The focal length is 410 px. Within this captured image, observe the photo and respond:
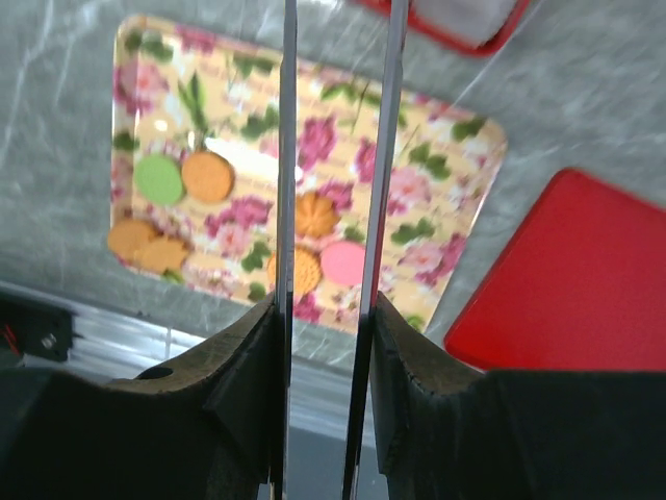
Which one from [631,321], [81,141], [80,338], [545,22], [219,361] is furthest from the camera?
[80,338]

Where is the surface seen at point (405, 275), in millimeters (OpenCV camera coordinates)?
(57, 25, 365)

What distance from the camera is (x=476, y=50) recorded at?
0.773ft

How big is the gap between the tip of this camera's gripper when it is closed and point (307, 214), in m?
0.194

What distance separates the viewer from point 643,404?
32 millimetres

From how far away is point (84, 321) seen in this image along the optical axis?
428 millimetres

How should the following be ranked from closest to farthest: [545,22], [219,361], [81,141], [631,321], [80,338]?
[219,361], [545,22], [81,141], [631,321], [80,338]

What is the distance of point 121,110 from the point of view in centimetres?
31.6

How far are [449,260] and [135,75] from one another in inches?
11.43

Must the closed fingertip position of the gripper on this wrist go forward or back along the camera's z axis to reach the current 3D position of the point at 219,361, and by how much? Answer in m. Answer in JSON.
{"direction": "back", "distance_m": 0.067}

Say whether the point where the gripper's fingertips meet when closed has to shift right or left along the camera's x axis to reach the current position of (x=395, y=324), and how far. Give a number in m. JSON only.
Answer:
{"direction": "right", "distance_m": 0.020}

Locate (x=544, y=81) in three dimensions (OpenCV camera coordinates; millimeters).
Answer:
(147, -119, 292)

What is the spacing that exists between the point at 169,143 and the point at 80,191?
0.340 ft

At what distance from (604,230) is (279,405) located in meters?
0.324

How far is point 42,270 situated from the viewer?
0.406 m

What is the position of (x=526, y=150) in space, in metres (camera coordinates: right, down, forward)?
(0.143, -0.075, 0.314)

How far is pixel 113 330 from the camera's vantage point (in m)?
0.430

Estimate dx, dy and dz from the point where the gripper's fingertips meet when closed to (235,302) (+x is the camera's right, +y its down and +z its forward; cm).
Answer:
(-9.7, 3.5, 25.1)

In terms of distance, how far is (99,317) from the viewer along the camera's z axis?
16.69 inches

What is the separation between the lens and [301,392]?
1.450 feet

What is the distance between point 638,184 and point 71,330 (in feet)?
1.804

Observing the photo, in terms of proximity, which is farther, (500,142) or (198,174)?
(198,174)

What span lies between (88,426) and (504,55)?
32.4 cm

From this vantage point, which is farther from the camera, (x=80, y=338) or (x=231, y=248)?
(x=80, y=338)

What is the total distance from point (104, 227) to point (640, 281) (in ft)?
1.581

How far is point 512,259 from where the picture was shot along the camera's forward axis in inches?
13.74

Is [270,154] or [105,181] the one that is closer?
[270,154]
